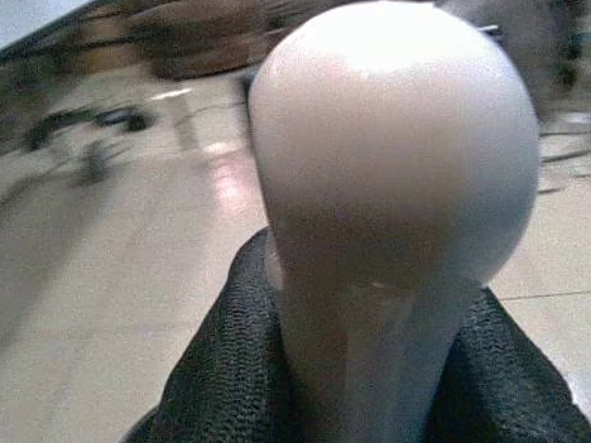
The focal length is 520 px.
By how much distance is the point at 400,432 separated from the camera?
6.4 cm

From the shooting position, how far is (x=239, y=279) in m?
0.069

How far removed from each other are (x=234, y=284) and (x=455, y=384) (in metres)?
0.031

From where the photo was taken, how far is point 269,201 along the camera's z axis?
5.8 cm

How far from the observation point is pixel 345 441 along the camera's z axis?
64 mm

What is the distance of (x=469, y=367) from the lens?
6.1 cm

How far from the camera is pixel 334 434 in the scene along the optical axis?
0.063m

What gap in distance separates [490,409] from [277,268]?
0.096ft

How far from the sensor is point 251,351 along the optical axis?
61 millimetres

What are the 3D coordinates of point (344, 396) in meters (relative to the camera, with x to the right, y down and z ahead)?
(0.006, 0.020, 0.059)

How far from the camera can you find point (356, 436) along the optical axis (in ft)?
0.205

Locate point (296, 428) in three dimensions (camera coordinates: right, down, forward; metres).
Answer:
(0.000, 0.025, 0.063)

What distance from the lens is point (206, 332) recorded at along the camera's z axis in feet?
0.217

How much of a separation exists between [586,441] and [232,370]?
4.0 cm

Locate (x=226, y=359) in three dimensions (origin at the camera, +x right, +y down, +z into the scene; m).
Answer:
(-0.008, 0.016, 0.060)
